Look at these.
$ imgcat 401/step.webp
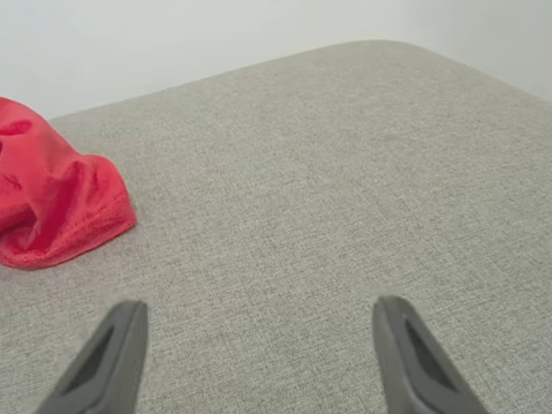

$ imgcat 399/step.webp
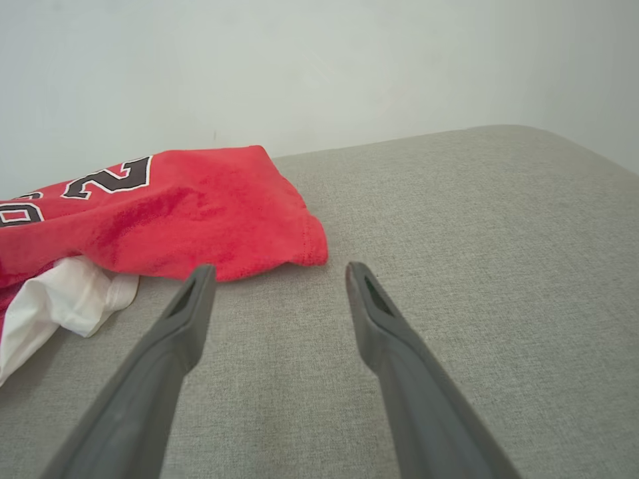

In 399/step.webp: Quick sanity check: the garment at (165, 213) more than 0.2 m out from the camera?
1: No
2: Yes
2
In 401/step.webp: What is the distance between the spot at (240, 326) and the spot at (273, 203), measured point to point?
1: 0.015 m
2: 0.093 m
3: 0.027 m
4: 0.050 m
2
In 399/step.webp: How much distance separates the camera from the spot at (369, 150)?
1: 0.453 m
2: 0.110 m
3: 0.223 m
1
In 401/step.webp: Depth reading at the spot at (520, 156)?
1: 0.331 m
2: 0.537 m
1
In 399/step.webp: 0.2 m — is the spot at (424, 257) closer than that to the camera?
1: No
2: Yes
1
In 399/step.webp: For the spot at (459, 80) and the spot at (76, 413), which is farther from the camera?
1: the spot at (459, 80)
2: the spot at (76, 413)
1
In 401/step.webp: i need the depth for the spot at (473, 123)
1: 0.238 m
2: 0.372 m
2
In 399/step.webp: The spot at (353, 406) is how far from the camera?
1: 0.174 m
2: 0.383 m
1
